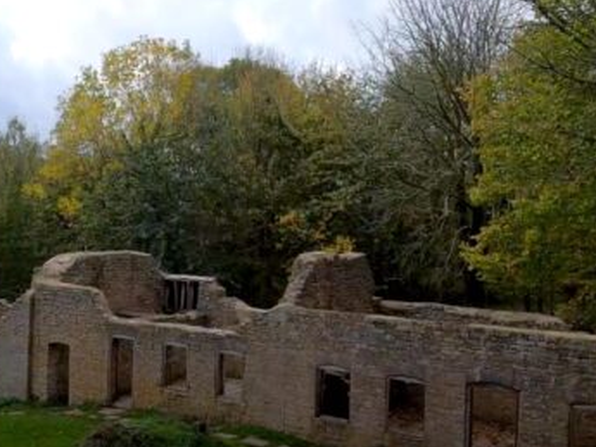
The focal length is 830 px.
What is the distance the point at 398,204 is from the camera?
2802 cm

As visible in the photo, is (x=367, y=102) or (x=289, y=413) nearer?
(x=289, y=413)

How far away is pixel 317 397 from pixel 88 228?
1627cm

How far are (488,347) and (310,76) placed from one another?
23.7m

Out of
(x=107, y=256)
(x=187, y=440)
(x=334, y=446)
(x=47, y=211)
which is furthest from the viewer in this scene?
(x=47, y=211)

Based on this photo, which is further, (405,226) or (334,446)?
(405,226)

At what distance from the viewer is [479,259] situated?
20231 mm

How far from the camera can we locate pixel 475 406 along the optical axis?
18.2 meters

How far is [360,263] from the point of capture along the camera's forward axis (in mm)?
21845

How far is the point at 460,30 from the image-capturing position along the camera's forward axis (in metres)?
28.6

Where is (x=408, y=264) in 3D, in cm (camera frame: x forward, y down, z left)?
(2909, 143, -373)

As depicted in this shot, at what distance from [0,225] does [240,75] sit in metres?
13.6

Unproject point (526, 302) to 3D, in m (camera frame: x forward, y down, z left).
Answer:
(28.09, 2.60, -7.36)

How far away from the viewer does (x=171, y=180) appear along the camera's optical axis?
2919cm

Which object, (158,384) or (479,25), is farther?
(479,25)

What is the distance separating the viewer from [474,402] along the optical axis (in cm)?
1822

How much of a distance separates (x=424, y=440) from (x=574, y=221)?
19.1ft

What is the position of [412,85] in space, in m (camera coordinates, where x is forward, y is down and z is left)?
(29.20, -4.74, -3.85)

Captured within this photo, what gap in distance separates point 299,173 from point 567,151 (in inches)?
560

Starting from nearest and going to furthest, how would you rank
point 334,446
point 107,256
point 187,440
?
point 187,440, point 334,446, point 107,256

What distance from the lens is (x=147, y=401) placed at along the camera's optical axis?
718 inches

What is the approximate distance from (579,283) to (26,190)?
79.8 ft

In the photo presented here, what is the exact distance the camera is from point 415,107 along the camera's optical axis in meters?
28.5
